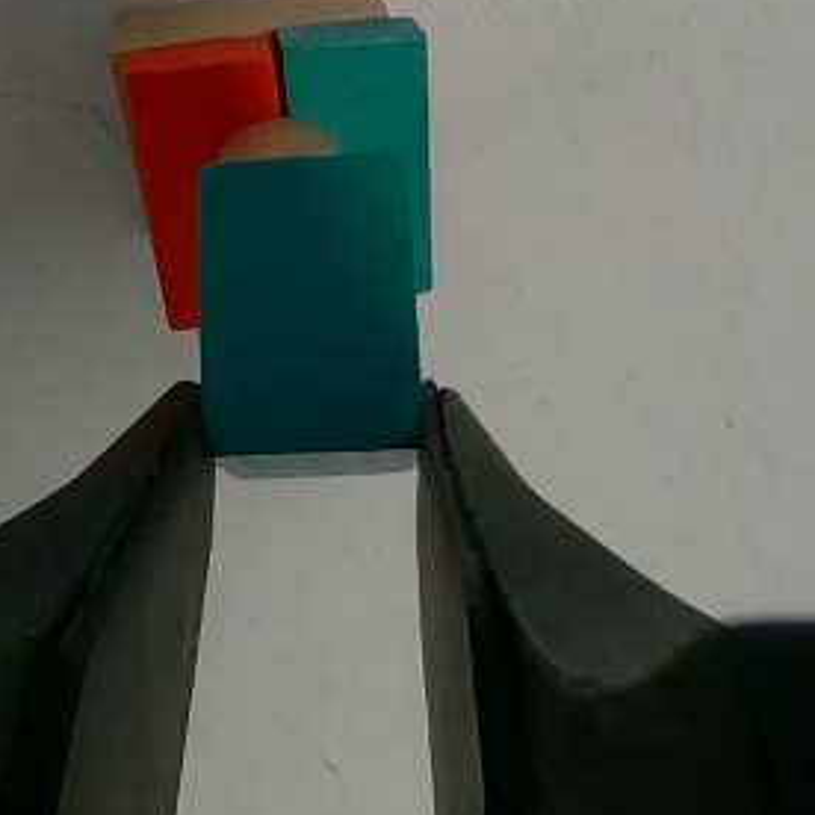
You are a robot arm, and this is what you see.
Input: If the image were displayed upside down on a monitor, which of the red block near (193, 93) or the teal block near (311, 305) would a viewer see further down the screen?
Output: the red block
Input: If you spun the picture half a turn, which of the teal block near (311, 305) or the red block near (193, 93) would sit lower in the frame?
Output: the red block
